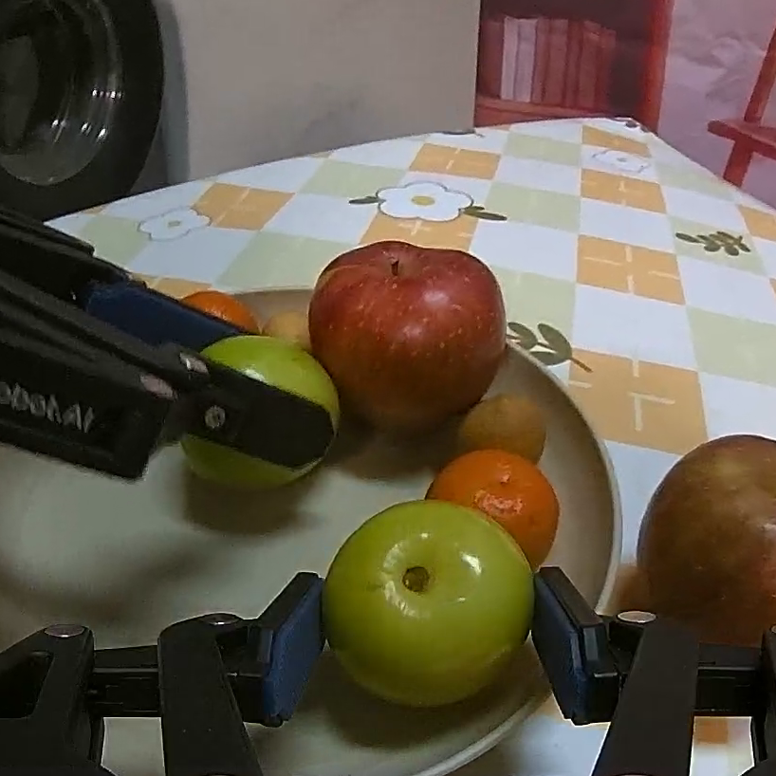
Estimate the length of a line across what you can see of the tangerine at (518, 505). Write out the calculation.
Actual span ≈ 3.4 cm
Opposite edges: (452, 461), (556, 531)
Apparent span = √((556 - 452)² + (531 - 461)²) = 125 px
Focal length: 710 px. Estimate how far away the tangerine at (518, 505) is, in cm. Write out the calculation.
Depth = focal length × actual span / apparent span = 710 × 3.4 / 125 = 19.3 cm
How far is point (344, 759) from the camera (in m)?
0.145
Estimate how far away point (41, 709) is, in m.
0.064
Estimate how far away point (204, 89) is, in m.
1.130
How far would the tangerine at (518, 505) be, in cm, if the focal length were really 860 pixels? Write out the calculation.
Depth = focal length × actual span / apparent span = 860 × 3.4 / 125 = 23.4 cm
